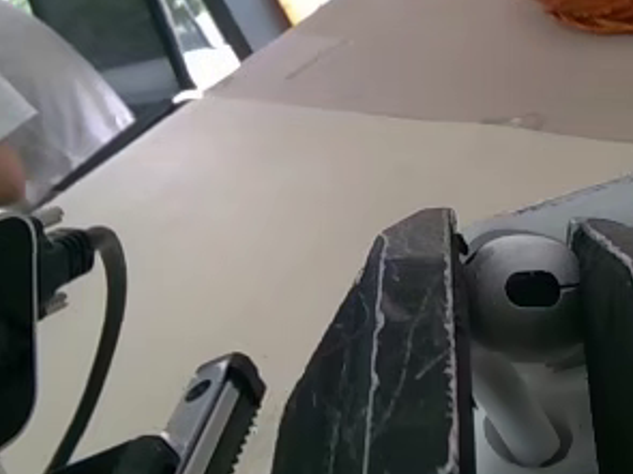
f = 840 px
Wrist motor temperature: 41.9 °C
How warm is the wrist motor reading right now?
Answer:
41.9 °C
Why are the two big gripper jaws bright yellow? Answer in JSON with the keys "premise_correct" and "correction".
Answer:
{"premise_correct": false, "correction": "The gripper jaws are black, with pale scuff marks, not bright yellow."}
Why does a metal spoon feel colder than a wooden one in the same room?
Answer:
Metal conducts heat away from your hand faster than wood does.
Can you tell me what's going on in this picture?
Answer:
Two scuffed black gripper jaws are on either side of a white earbud above a pale tabletop, with a cable plugged into a dark device on the left and an orange item at the top right.
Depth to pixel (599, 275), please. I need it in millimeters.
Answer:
Estimated at 85 mm.
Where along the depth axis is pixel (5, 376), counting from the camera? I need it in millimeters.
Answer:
Somewhere near 147 mm.
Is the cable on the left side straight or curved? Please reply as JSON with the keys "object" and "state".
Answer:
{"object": "cable", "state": "curved"}
